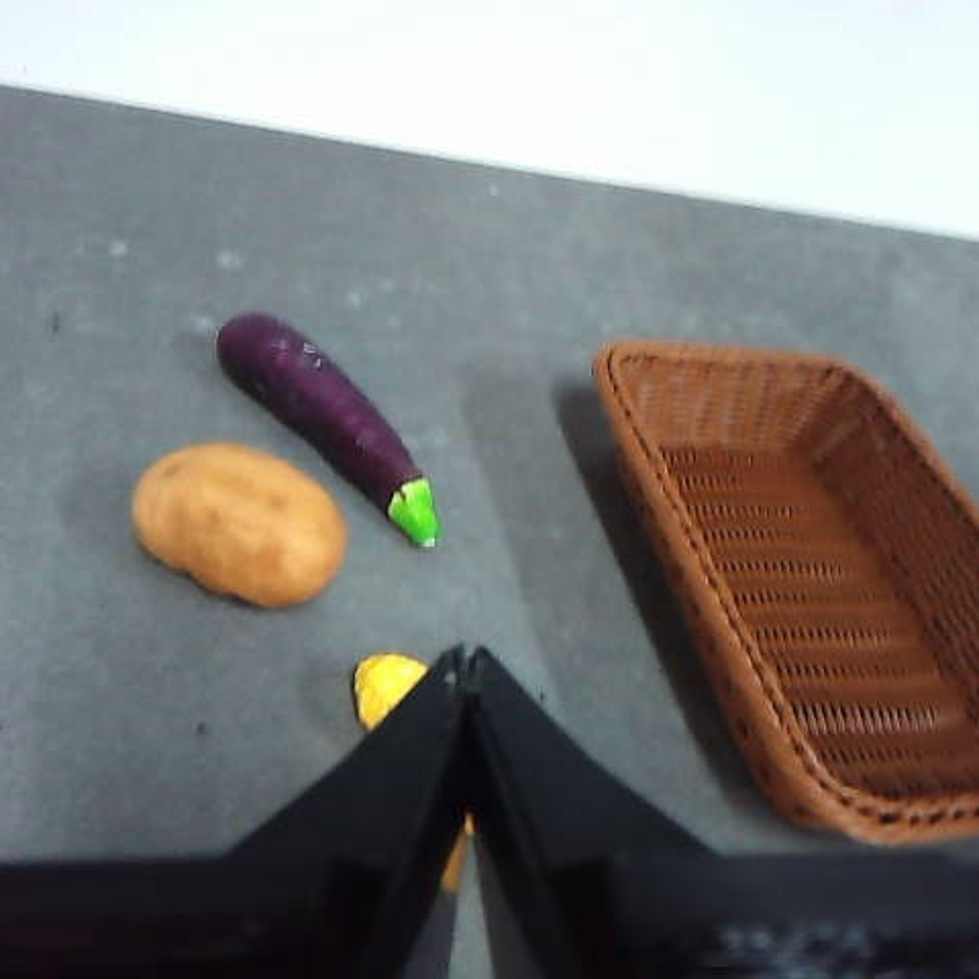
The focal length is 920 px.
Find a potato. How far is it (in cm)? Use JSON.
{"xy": [235, 519], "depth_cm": 37.0}
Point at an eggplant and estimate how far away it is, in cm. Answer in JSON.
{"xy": [272, 362], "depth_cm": 47.2}
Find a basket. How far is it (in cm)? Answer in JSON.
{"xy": [910, 694], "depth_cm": 46.0}
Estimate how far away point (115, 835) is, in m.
0.324
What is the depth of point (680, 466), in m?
0.549
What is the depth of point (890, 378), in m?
0.700
